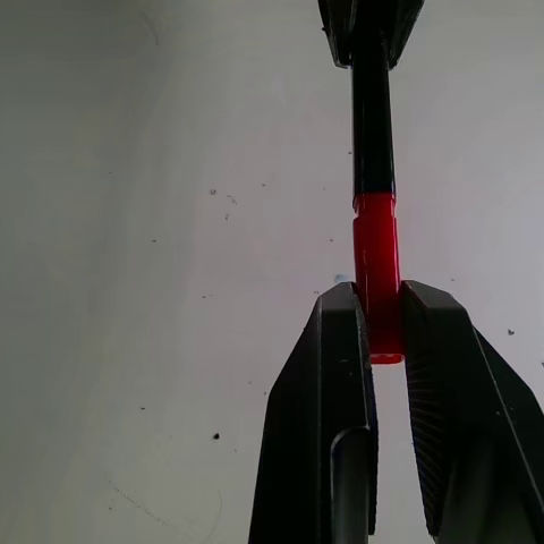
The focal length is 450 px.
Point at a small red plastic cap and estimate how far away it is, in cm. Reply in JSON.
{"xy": [374, 226], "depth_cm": 10.2}
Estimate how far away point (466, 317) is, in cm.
7.8
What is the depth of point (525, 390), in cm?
6.8
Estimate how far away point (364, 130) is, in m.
0.109
